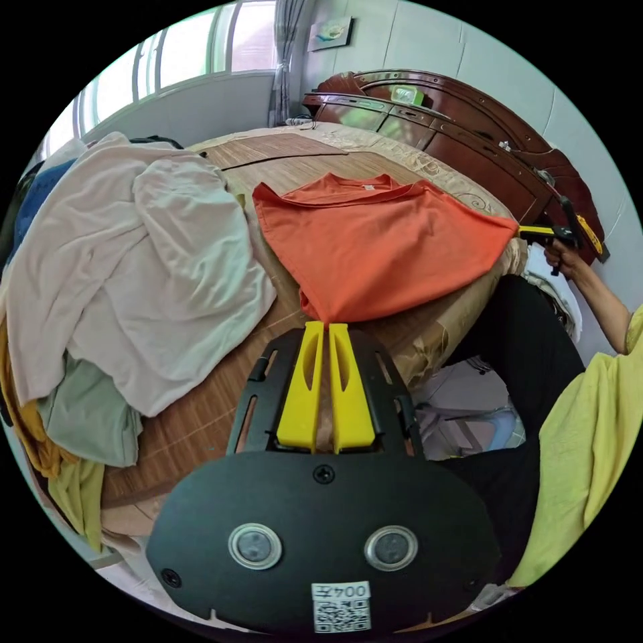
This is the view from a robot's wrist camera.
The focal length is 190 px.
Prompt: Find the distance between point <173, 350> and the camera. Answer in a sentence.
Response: As far as I can tell, point <173, 350> is 184 mm from the camera.

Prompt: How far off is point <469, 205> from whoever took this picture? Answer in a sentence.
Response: The z-distance from the camera to point <469, 205> is 527 mm.

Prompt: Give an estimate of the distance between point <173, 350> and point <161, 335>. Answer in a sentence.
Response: Taking depth into account, point <173, 350> and point <161, 335> are 26 mm apart.

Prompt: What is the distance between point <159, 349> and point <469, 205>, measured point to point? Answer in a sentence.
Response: The actual distance between point <159, 349> and point <469, 205> is close to 1010 mm.

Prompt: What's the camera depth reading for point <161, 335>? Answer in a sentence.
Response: The distance from the camera to point <161, 335> is 183 mm.

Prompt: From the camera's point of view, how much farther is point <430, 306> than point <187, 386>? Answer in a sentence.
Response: Compared with point <187, 386>, point <430, 306> is farther from the lens by 91 mm.

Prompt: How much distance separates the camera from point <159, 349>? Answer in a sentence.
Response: Relative to the camera, point <159, 349> sits at a depth of 175 mm.

